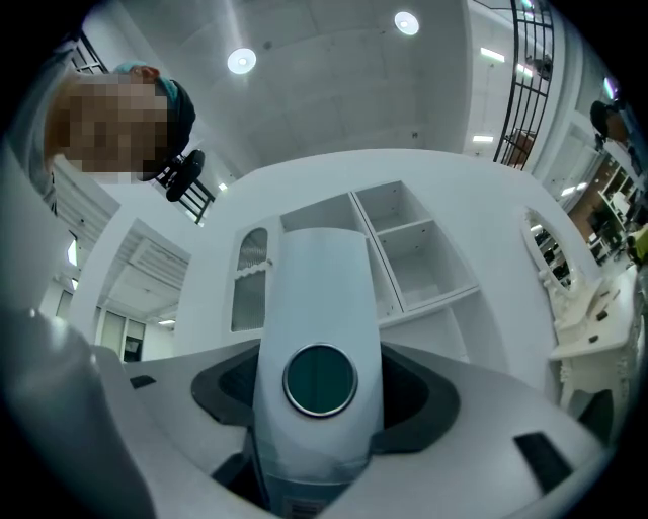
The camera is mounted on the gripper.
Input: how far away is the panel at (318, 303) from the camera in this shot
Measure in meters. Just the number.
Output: 0.09
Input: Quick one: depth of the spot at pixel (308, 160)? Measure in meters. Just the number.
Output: 1.66
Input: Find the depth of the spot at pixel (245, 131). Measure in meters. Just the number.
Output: 2.86
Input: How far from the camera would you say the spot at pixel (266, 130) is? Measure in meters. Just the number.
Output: 2.98
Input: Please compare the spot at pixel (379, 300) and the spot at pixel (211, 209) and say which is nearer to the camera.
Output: spot at pixel (379, 300)
